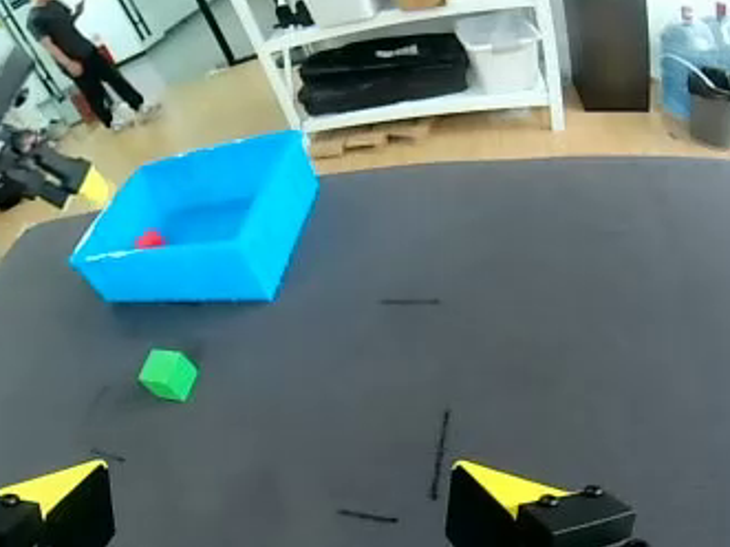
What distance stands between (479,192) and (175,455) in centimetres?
34.3

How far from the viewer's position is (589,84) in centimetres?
166.9

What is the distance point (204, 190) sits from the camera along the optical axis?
20.36 inches

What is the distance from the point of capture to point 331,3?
150.3cm

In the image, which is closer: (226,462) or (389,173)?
(226,462)

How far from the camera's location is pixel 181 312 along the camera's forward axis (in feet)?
1.373

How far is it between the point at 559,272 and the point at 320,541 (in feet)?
0.826

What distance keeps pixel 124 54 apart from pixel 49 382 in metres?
4.305

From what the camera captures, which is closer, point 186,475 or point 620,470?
point 620,470

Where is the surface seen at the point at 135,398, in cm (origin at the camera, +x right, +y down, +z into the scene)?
(-19.6, 10.7, 35.8)

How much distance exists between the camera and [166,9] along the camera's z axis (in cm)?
332.6

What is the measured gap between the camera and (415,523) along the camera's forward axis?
23.7 centimetres

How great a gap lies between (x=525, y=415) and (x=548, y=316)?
7.8cm

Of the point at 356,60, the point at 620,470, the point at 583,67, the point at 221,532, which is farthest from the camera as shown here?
the point at 356,60

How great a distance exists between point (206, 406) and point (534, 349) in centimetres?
24.4

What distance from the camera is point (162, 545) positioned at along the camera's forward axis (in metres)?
0.256

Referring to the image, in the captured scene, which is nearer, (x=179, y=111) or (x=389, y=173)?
(x=389, y=173)

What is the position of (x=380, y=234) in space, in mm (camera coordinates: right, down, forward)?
(14, -34, 418)

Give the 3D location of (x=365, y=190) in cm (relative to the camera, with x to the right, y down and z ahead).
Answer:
(0.1, -8.4, 47.1)

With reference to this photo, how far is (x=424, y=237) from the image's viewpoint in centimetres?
40.0

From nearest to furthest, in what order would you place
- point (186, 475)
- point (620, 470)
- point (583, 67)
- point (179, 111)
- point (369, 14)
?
point (620, 470) → point (186, 475) → point (369, 14) → point (583, 67) → point (179, 111)

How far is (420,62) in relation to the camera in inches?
69.23

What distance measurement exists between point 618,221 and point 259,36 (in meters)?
1.759
